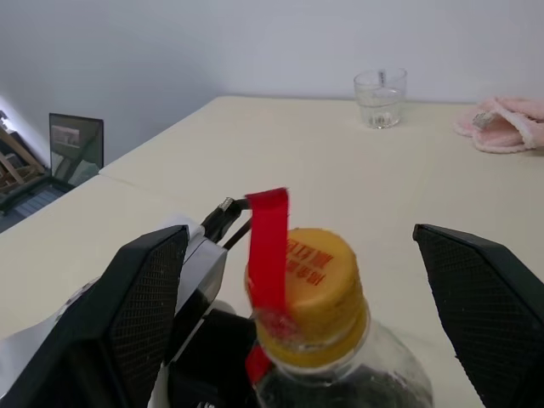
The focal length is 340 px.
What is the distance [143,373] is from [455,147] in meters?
0.52

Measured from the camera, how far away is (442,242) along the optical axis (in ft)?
0.29

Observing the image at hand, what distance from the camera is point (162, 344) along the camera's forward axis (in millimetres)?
78

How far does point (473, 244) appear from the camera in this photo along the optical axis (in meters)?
0.08

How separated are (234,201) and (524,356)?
0.410ft

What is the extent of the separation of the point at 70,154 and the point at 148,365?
1069mm

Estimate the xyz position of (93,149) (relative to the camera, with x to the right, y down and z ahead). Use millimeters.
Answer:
(-475, -147, 901)

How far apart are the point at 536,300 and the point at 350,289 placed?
3.7cm

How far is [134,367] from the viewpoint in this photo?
64mm

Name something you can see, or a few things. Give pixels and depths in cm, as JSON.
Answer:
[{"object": "loose red label strip", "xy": [268, 242], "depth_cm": 8.2}, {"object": "yellow cap", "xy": [313, 289], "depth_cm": 8.1}]

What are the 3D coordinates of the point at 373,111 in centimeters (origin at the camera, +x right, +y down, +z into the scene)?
(17.9, -15.5, 56.6)

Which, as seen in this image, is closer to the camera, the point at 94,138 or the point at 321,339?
the point at 321,339

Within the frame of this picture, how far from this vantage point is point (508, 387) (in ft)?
0.21

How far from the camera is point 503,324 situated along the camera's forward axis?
6.5 cm

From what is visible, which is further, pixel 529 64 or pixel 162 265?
pixel 529 64

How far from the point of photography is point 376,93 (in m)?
0.55

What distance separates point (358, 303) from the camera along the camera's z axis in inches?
3.45

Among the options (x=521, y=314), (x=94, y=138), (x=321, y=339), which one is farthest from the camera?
(x=94, y=138)
